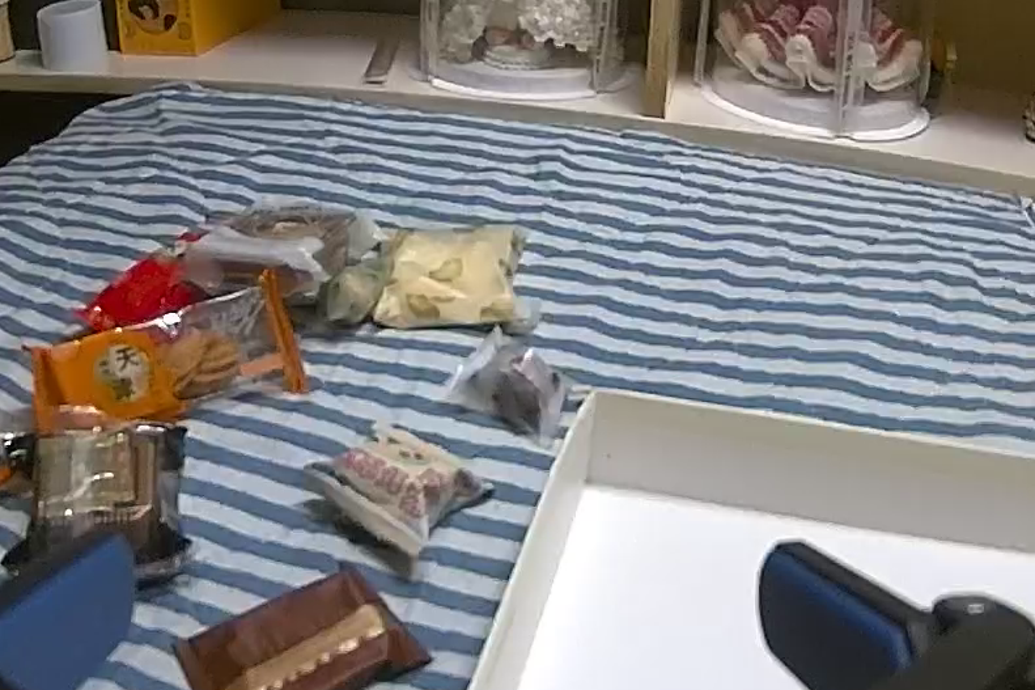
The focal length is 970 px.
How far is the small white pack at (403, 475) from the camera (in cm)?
41.8
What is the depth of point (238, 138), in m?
0.69
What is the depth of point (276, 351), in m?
0.47
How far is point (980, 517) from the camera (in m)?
0.38
